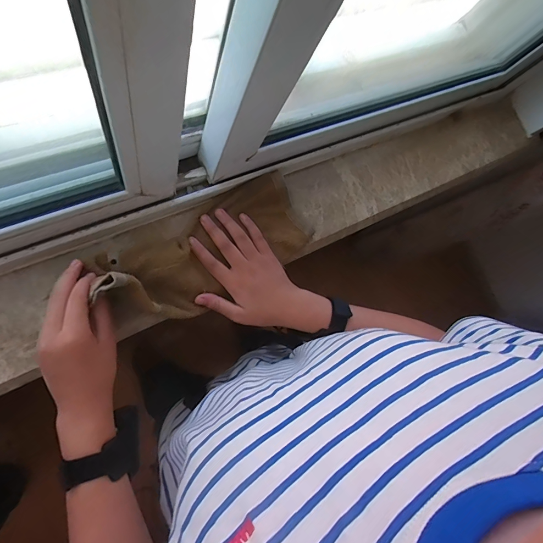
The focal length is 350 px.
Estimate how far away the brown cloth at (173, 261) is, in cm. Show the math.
Opposite edges: (90, 303), (291, 203)
Physical span: about 26.8 cm
Apparent span = sqrt((291 - 90)^2 + (303 - 203)^2) = 225 px
Depth = focal length * physical span / apparent span = 350 * 26.8 / 225 = 41.7 cm
